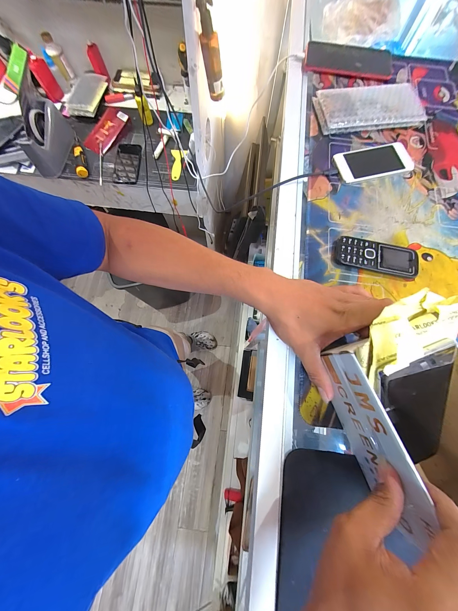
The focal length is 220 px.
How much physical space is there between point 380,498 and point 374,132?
0.52 m

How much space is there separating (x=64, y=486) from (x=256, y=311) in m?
0.89

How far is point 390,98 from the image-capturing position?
374mm

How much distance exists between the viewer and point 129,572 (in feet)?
3.46

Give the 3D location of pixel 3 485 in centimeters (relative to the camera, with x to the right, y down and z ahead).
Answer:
(-11.5, 9.2, 11.2)

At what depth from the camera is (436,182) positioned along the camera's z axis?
0.36m

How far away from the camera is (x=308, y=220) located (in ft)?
1.09

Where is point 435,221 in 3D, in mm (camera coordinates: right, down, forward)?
(320, -131, 340)

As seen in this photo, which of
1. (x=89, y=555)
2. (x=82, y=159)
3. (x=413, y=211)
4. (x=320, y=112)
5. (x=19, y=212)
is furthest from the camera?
(x=82, y=159)

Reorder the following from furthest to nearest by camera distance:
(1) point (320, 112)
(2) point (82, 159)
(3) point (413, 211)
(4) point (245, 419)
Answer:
(4) point (245, 419), (2) point (82, 159), (1) point (320, 112), (3) point (413, 211)

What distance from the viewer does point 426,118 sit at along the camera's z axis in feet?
1.28

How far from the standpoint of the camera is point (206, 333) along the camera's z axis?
1309mm

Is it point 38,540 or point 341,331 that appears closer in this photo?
point 38,540

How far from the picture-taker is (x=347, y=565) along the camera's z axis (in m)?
0.15

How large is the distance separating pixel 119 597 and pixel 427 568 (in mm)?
1603

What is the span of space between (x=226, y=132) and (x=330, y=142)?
0.78 m

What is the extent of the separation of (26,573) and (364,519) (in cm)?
21.5

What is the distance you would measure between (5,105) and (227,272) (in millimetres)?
1113

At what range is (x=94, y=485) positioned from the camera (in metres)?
0.15

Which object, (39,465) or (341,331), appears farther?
(341,331)

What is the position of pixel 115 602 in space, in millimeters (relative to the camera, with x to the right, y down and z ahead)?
(-515, 1348, 995)

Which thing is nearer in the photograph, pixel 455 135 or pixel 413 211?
pixel 413 211

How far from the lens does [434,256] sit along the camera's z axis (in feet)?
1.06
